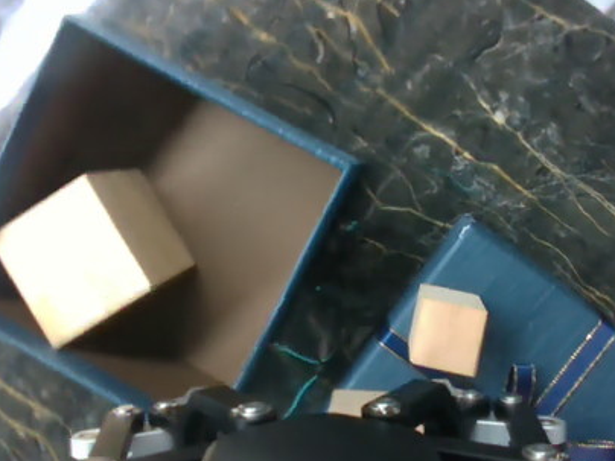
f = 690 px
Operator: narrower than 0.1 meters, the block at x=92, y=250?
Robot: Yep.
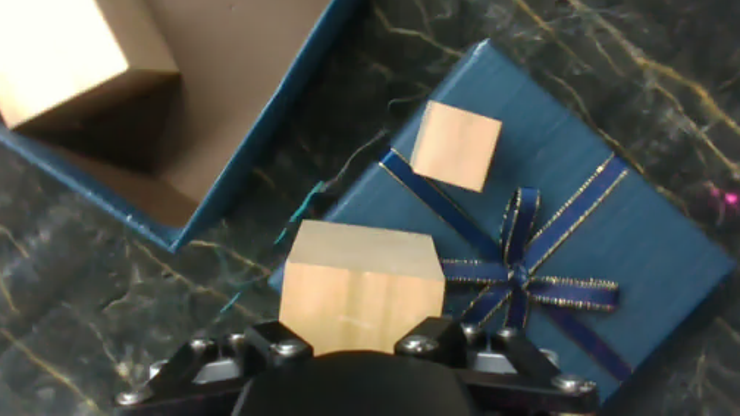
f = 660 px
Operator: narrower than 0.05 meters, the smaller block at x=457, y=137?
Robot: Yep.
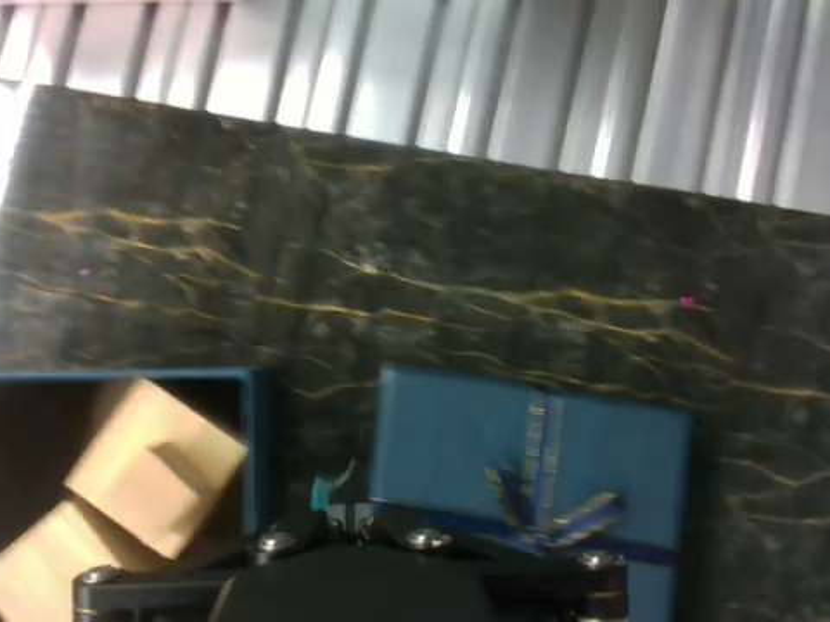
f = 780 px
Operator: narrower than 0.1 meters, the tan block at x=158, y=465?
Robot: Yep.
